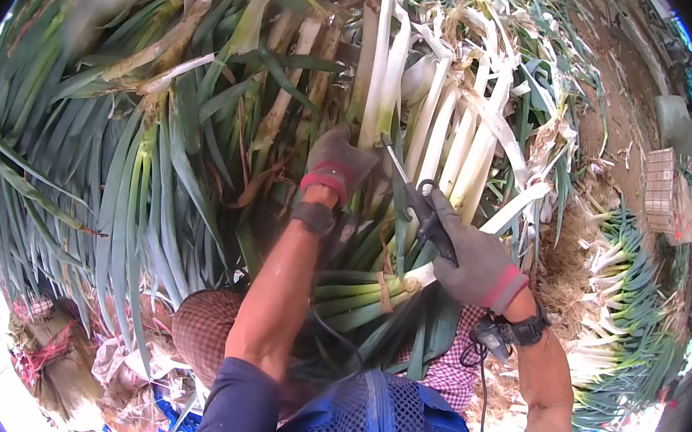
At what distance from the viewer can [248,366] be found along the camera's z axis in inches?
8.54

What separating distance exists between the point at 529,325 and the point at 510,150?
299 millimetres

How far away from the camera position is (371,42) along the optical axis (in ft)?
1.266

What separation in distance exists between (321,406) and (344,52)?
608 millimetres

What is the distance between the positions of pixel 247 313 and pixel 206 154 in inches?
9.43

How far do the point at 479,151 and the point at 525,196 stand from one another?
12.8 centimetres

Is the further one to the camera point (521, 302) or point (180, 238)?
point (180, 238)

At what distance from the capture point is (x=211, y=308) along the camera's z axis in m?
0.298

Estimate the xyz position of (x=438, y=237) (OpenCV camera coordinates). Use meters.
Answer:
(0.117, 0.027, 0.309)

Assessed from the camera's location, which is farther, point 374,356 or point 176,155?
point 374,356

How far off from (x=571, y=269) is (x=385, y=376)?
77.0 centimetres

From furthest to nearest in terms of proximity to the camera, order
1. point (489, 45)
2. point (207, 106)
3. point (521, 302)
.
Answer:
point (489, 45), point (207, 106), point (521, 302)

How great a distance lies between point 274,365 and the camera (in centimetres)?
24.0

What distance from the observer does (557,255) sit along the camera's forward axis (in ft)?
2.207

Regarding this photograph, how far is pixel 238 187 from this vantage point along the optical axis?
39.7cm

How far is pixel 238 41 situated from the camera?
260 millimetres

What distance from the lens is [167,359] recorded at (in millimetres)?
707

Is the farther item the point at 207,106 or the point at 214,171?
the point at 214,171

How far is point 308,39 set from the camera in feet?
1.118

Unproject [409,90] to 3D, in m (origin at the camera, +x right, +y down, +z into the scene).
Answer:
(0.121, -0.237, 0.435)

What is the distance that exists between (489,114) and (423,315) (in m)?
0.378

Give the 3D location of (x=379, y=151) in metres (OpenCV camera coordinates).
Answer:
(0.054, -0.104, 0.404)

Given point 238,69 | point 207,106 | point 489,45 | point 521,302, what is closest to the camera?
point 521,302
